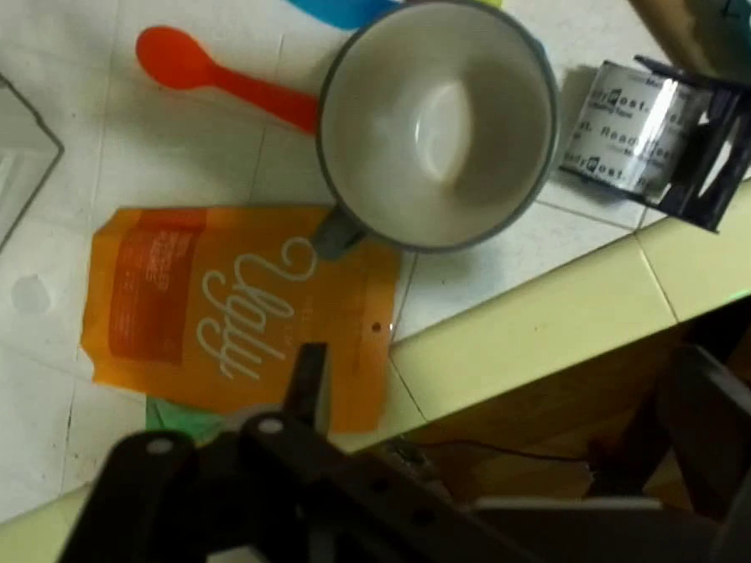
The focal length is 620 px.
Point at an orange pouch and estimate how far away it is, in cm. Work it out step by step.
Location: (240, 311)
Opposite edges: (88, 288), (392, 328)
Size in the image = √((392 − 88)² + (328 − 288)²) = 307 px
Physical size ≈ 17.7 cm
Depth = focal length × physical size / size in the image = 620 × 17.7 / 307 = 35.7 cm
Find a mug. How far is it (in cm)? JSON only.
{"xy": [435, 125], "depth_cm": 30.4}
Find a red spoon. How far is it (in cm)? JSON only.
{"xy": [197, 67], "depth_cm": 36.2}
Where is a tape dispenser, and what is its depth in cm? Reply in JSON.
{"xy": [663, 138], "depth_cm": 28.1}
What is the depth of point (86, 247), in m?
0.416
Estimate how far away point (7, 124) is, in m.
0.356
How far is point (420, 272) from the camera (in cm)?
35.5
